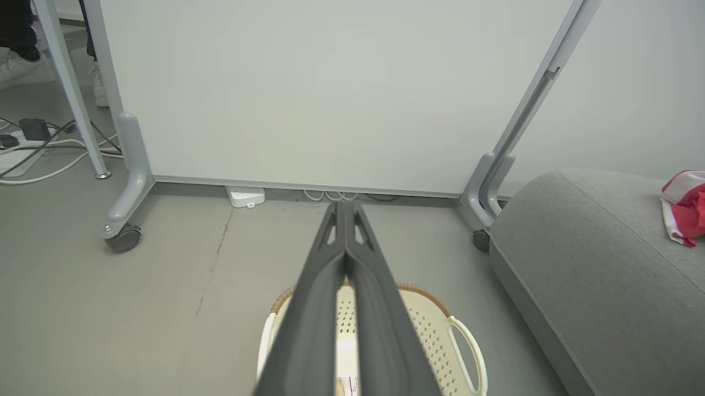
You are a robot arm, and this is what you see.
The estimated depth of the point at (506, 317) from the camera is 635 millimetres.
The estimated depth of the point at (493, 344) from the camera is 571 millimetres.
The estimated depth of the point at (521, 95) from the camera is 705 millimetres.
